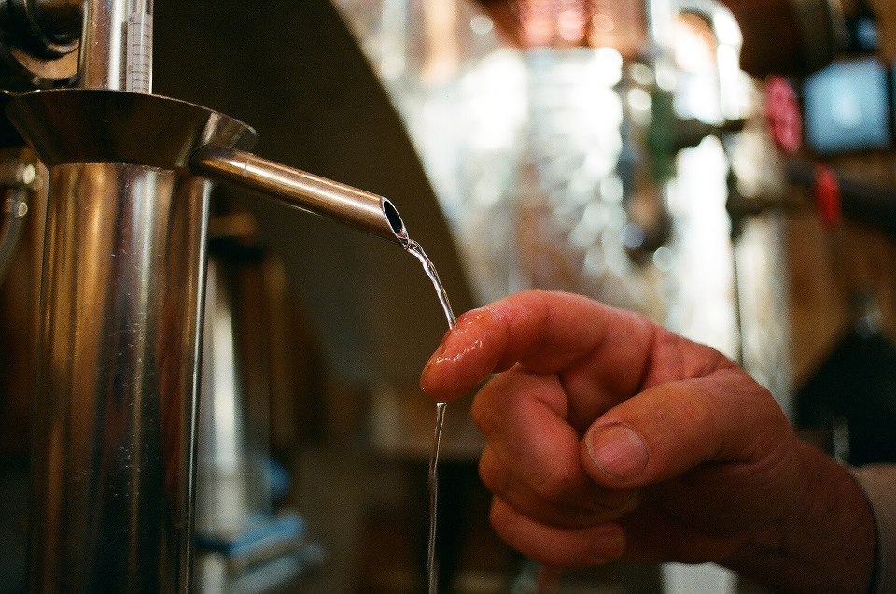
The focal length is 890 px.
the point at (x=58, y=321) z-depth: 29.6 cm
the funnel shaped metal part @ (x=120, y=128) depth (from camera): 29.3 cm
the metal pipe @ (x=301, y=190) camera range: 29.7 cm
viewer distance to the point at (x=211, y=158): 30.6 cm
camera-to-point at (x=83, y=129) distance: 29.3 cm
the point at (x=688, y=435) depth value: 37.1 cm
